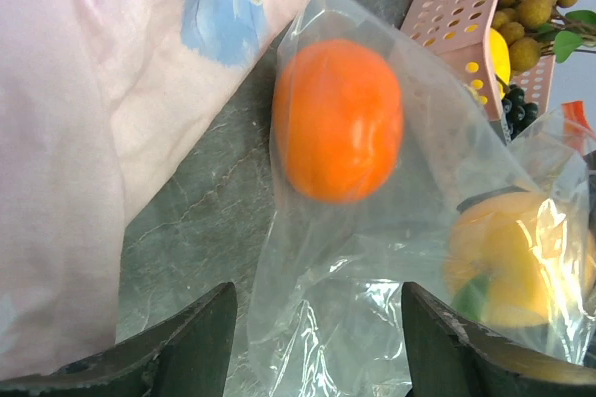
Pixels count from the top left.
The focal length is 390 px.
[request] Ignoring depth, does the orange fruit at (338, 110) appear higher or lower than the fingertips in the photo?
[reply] Higher
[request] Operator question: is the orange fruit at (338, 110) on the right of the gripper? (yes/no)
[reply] Yes
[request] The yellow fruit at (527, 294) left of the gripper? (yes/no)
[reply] No
